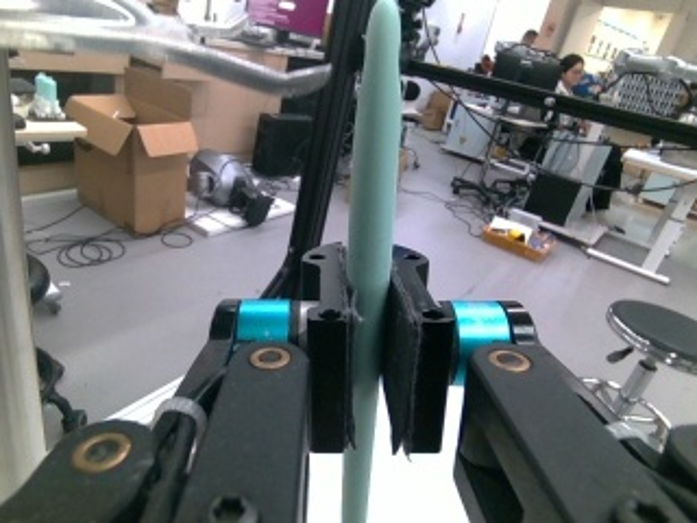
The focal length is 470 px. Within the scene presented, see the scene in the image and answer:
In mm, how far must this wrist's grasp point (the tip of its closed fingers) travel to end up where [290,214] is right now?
2640

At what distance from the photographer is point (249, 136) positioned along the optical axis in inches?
125.54

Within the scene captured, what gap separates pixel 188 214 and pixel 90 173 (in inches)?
19.38

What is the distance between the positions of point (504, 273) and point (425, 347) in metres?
2.684

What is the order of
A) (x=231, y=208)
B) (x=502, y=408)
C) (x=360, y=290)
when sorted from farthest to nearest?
(x=231, y=208), (x=360, y=290), (x=502, y=408)

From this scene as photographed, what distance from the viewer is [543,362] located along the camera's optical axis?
7.6 cm

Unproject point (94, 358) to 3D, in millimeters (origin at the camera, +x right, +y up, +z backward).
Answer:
(-778, -297, -1390)

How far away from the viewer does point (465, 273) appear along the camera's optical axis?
2530mm

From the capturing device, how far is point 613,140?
10.892 feet

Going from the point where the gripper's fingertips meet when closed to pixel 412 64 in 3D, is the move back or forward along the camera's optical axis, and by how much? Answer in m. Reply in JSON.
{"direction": "forward", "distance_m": 1.121}

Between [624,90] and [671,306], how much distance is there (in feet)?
4.989

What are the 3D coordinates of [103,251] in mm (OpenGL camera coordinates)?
(-1040, 42, -1930)

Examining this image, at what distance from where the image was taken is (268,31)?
132.15 inches

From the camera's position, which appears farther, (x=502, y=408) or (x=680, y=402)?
(x=680, y=402)

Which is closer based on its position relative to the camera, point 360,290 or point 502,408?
point 502,408

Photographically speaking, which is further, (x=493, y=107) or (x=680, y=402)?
(x=493, y=107)

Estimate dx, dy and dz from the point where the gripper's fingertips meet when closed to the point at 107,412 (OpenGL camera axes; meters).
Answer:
(-0.654, -0.403, -1.118)

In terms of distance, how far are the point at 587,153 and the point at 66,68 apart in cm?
321.1

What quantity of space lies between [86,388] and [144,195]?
102.1 centimetres

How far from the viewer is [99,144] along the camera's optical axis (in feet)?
6.410

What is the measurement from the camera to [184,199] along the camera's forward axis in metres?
2.245

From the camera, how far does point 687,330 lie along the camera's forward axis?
4.543ft

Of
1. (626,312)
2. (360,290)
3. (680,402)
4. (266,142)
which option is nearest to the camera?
(360,290)

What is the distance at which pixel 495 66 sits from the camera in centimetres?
368.8

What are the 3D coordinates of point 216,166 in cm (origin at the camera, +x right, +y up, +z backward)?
(-69.6, 49.9, -244.3)

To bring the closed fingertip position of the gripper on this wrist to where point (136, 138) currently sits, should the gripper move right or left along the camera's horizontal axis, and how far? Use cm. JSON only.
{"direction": "left", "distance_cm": 88.1}

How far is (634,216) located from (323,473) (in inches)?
168.51
